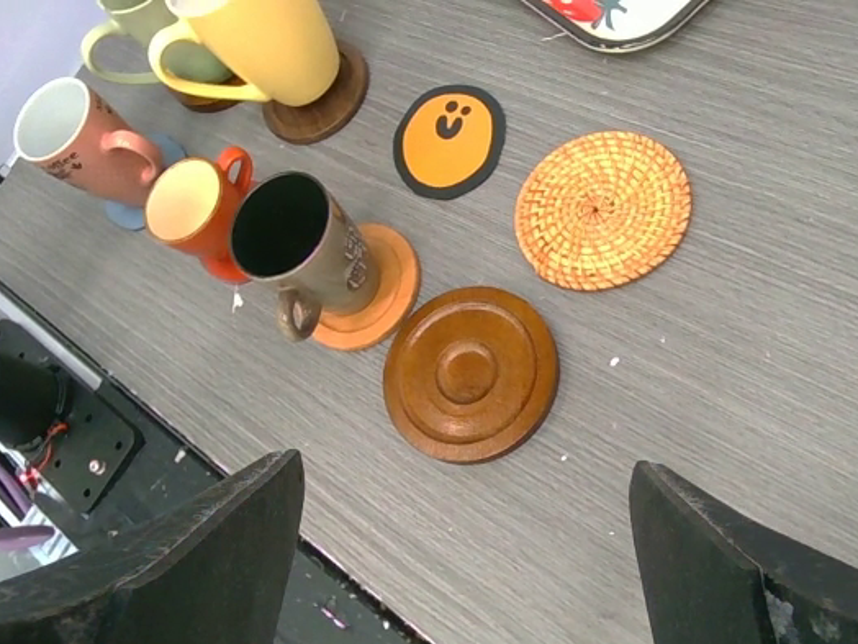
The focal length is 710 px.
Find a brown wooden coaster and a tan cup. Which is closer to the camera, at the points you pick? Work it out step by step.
Brown wooden coaster: pixel (472, 356), depth: about 42.8 cm
Tan cup: pixel (72, 135), depth: about 50.1 cm
Depths: 42.8 < 50.1
Answer: brown wooden coaster
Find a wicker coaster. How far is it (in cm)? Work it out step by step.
Location: (601, 212)
Edges: (522, 250), (682, 170)
Span in pixels = sqrt((682 - 522)^2 + (250 - 170)^2) = 179 px
Physical span: about 10.5 cm
Depth = focal length * physical span / span in pixels = 710 * 10.5 / 179 = 41.6 cm
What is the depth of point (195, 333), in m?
0.52
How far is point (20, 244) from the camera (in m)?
0.61
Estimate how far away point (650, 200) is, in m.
0.42
